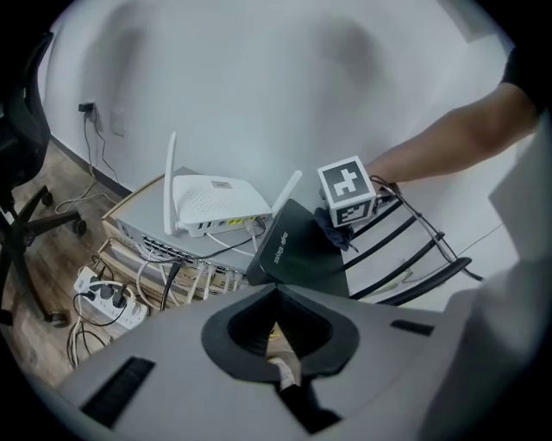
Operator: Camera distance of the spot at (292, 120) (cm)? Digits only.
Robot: 26.5
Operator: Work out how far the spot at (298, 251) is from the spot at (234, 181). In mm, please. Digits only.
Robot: 205
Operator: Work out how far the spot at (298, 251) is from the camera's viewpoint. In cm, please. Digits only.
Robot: 21.2
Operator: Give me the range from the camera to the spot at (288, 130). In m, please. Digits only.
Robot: 0.282
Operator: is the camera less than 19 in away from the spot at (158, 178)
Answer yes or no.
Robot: yes
